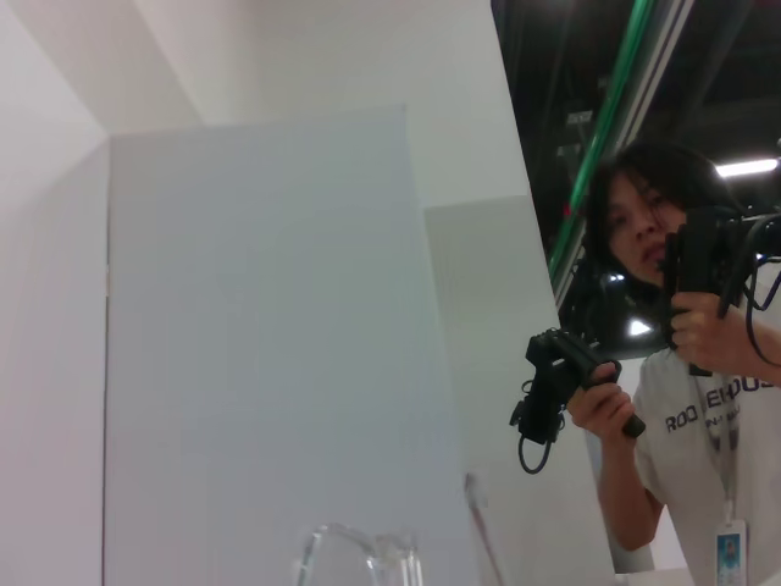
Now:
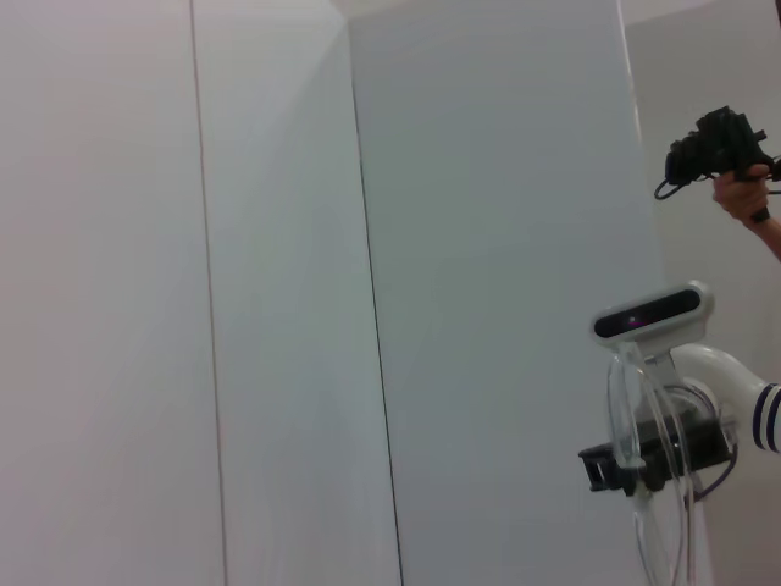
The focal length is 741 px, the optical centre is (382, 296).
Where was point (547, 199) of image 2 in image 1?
[337, 359]
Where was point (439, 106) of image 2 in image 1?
[218, 242]
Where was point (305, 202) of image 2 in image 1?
[19, 333]
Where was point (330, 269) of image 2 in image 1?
[43, 429]
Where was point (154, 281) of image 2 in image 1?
out of view
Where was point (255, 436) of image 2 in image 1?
out of view
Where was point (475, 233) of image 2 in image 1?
[249, 394]
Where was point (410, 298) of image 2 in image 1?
[157, 475]
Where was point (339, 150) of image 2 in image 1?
[82, 277]
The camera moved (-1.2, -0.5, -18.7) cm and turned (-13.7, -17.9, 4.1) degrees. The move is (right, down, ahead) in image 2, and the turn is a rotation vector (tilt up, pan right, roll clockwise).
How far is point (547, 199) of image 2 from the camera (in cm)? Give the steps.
Match in image 1: (337, 359)
Lens distortion: small
Corrected for the turn = (337, 359) rotated by (13.7, 17.9, -4.1) degrees = (572, 173)
Disparity in y = 173 − 199 = -26 px
Pixels from centre = 173 − 296 = -123 px
Depth = (focal length × move down − pixels from centre × move ahead) ÷ disparity = (741 × (-0.5) − (-123) × (-18.7)) ÷ (-26) = (-370.5 − 2300.1) ÷ (-26) = -2670.6 ÷ (-26) = 102.7 cm
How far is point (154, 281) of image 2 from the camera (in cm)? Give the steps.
Match in image 1: out of view, so can't triangulate
Estimated depth ≈ 62.7 cm
